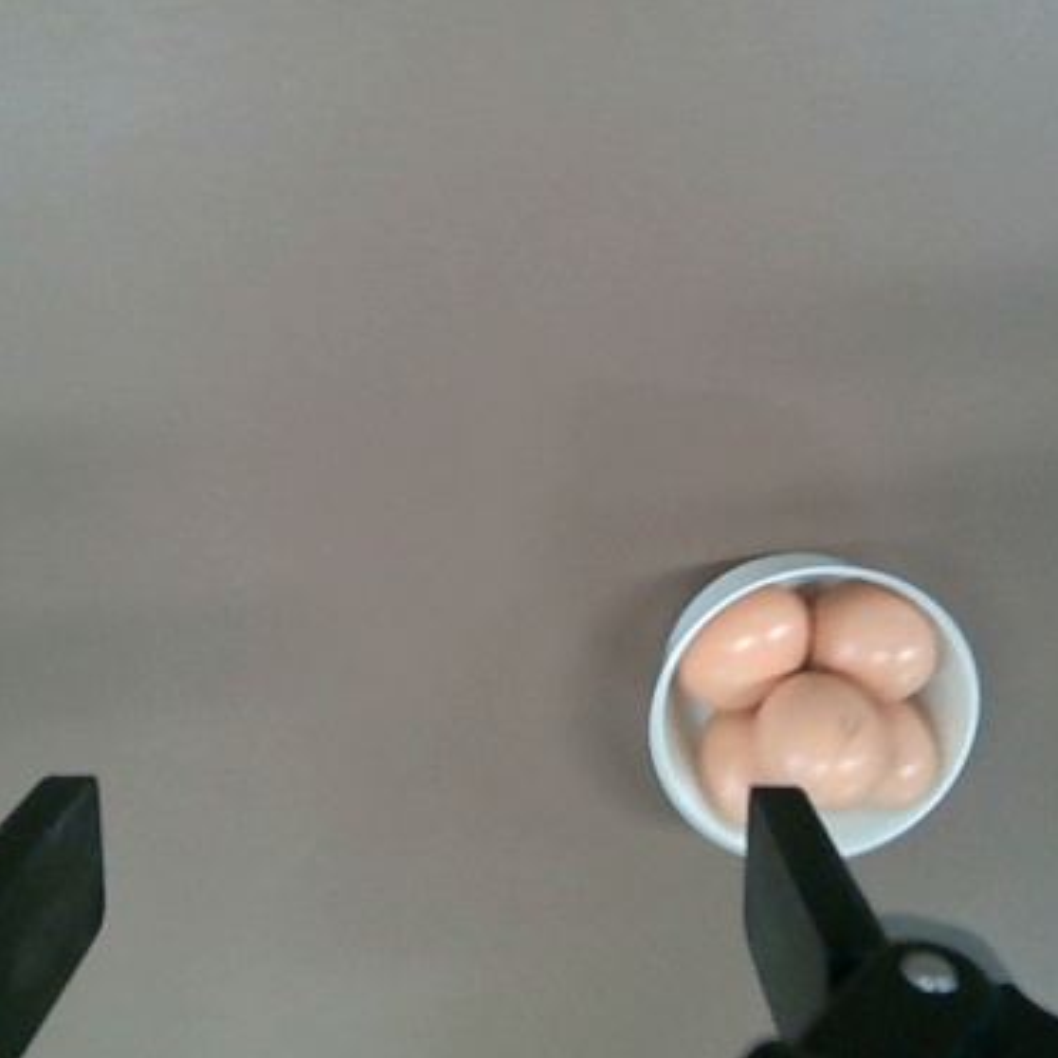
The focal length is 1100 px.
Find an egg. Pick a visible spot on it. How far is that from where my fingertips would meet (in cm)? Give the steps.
Where the fingertips would meet: pixel (432, 806), depth: about 16.4 cm
Egg: pixel (755, 644), depth: about 39.4 cm
Ahead = object depth - fingertip depth = 39.4 - 16.4 = 23.0 cm
Right of the fingertips: about 10.1 cm
Down from the fingertips: about 2.6 cm
Total distance = sqrt(ahead^2 + right^2 + down^2) = sqrt(23.0^2 + 10.1^2 + 2.6^2) = 25.3 cm
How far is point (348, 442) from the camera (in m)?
0.419
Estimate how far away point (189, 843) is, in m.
0.459
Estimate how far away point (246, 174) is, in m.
0.396
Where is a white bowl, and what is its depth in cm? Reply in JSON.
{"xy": [948, 698], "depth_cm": 40.9}
